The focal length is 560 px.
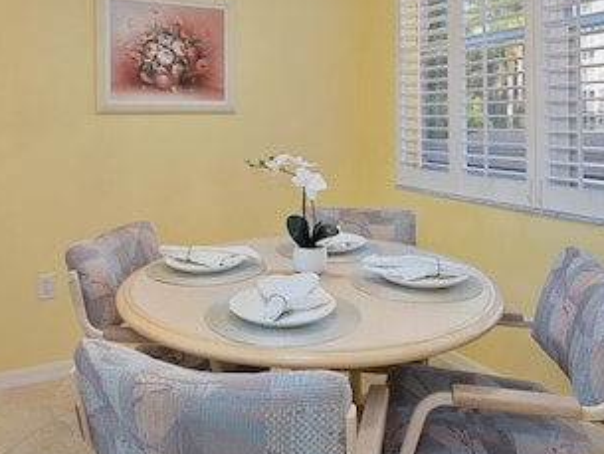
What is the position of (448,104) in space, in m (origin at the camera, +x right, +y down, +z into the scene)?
(0.78, -0.67, 3.01)

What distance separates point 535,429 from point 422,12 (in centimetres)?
235

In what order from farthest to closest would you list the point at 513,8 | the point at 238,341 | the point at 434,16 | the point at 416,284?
the point at 434,16 → the point at 513,8 → the point at 416,284 → the point at 238,341

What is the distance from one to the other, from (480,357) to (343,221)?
106cm

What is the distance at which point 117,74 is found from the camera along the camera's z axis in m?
2.83

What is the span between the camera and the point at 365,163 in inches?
146

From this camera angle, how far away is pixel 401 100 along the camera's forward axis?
132 inches

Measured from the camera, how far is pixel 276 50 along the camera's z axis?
3.32 meters

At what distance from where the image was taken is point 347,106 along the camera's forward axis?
3.63m

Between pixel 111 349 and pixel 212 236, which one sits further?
pixel 212 236

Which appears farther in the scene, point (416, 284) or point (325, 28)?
point (325, 28)

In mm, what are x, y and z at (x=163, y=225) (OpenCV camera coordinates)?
(-774, -23, 3090)

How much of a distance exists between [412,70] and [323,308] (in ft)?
7.22

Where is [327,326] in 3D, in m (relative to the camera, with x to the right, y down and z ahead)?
(0.06, 0.23, 1.42)

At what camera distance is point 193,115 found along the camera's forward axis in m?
3.08

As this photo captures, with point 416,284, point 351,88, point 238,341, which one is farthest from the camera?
point 351,88

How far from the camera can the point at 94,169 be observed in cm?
286

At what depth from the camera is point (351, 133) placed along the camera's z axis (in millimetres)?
3675

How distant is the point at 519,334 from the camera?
8.93 feet

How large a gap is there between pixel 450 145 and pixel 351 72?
0.95 metres

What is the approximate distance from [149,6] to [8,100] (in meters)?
0.86

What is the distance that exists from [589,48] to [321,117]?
5.40 ft
